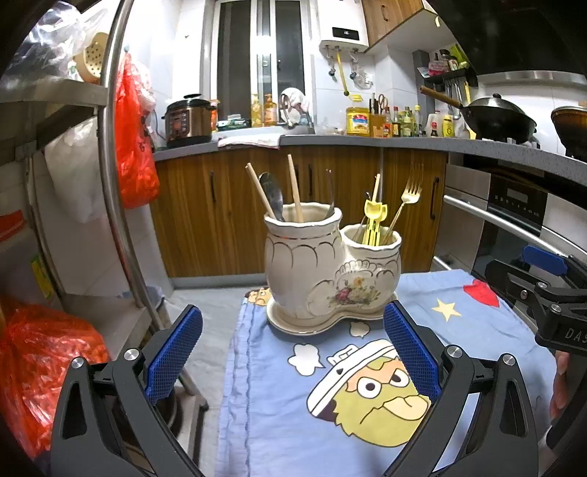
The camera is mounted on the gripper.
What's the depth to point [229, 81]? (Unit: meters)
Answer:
It's roughly 1.361 meters from the lens.
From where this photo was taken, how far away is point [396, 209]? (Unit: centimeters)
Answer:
That's 96.0 centimeters.
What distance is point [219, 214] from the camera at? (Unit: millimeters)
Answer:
Point [219, 214] sits about 1058 millimeters away.
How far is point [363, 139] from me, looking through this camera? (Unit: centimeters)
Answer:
Point [363, 139] sits about 96.4 centimeters away.
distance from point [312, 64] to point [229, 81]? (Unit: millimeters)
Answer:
approx 637 millimeters
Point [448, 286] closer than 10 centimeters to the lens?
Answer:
No
